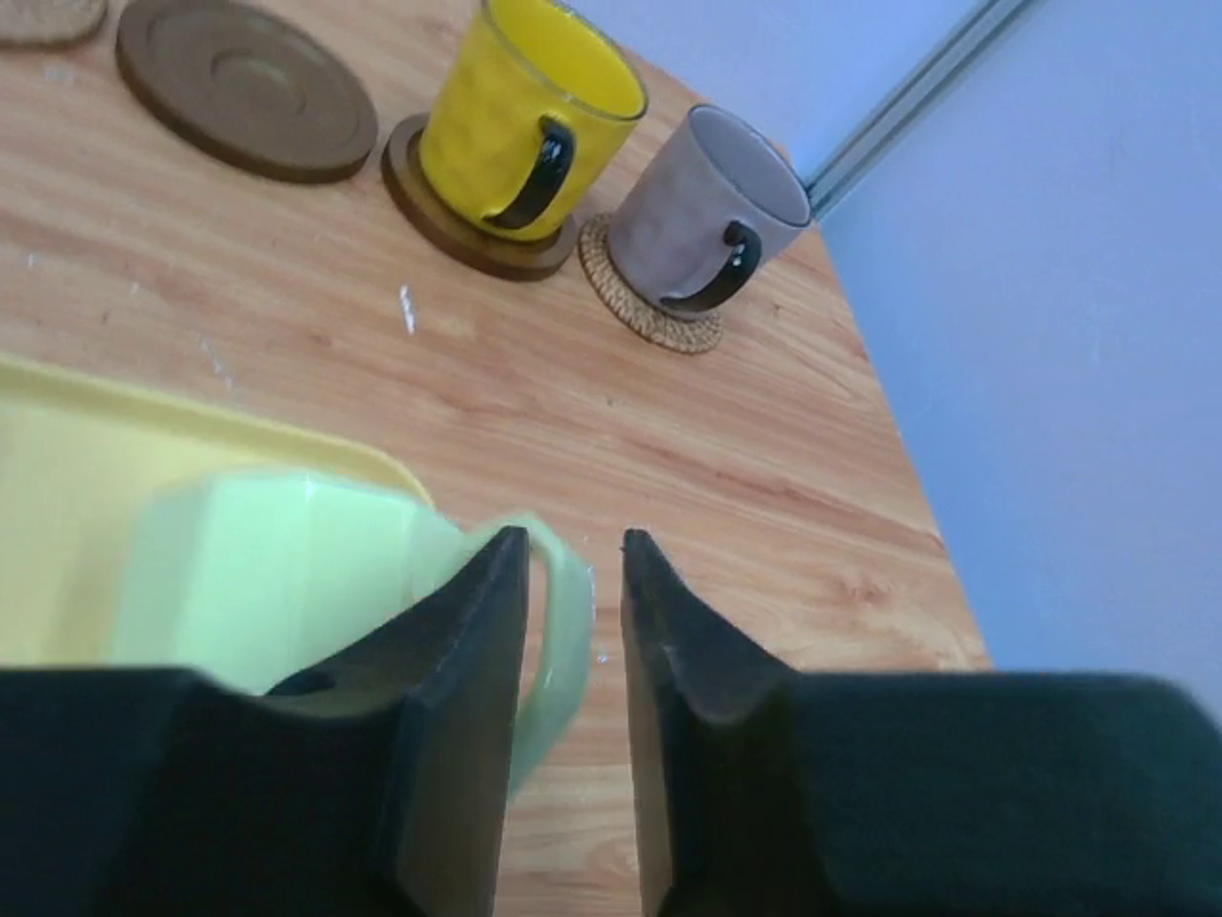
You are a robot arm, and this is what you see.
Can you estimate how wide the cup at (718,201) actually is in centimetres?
Approximately 11.8cm.
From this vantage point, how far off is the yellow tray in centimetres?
Approximately 21.8cm.
